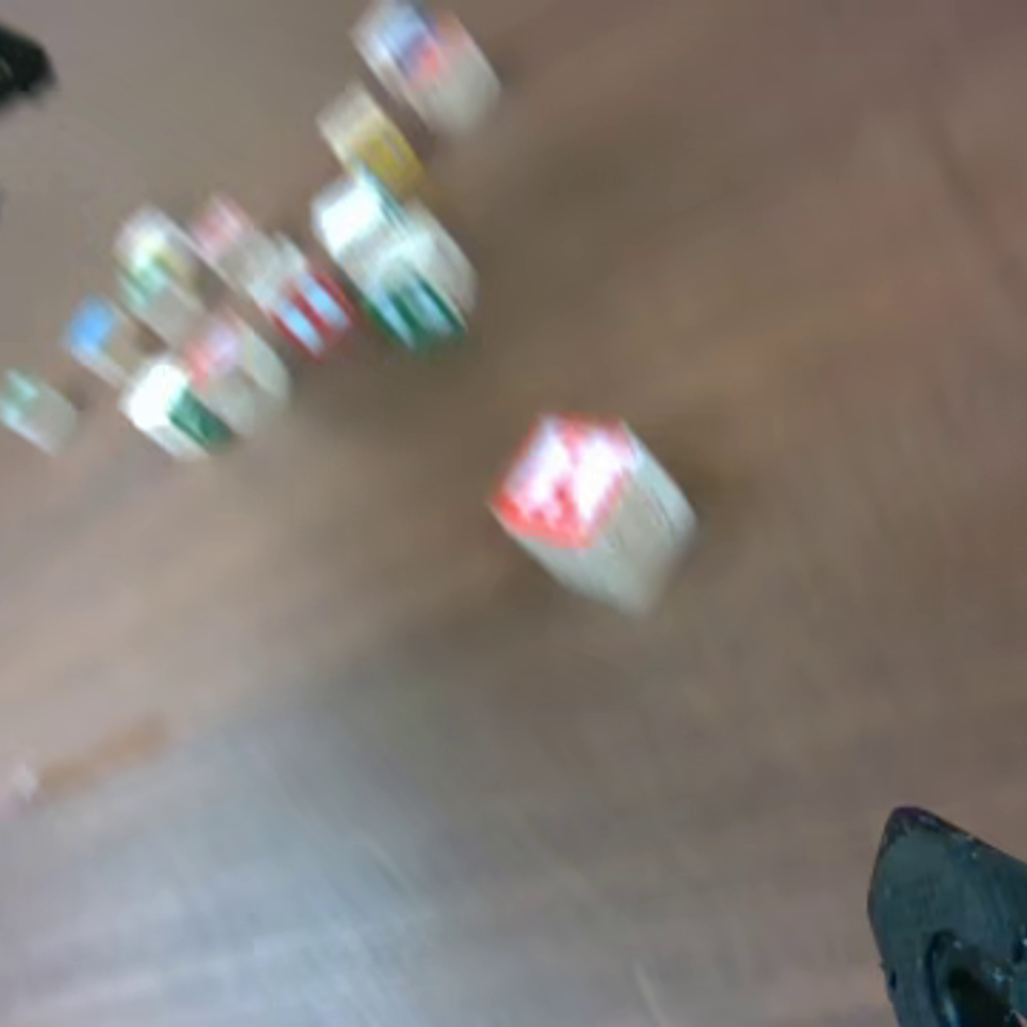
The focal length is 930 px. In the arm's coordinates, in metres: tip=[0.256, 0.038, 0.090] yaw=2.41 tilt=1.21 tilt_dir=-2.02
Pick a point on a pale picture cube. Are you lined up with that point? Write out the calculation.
Pale picture cube: pixel (591, 503)
Spot straight below the gripper: (789, 1022)
Gap right in the image ≈ -0.011 m
Gap up in the image ≈ 0.104 m
Image right, in the arm's axes = (cos(yaw), sin(yaw)) = (cos(2.41), sin(2.41)) = (-0.744, 0.668)
Image up, in the arm's axes = (-sin(yaw), cos(yaw)) = (-0.668, -0.744)
Move = gap right × image right + gap up × image up = -0.011 × (-0.744, 0.668) + 0.104 × (-0.668, -0.744) = (-0.061, -0.085) m
Target = tip + move = (0.256, 0.038) + (-0.061, -0.085) = (0.195, -0.047) m
Length of the move = √((-0.061)² + (-0.085)²) = 0.105 m
Lined up (within 0.02 m)? 0.105 ≥ 0.02, so no
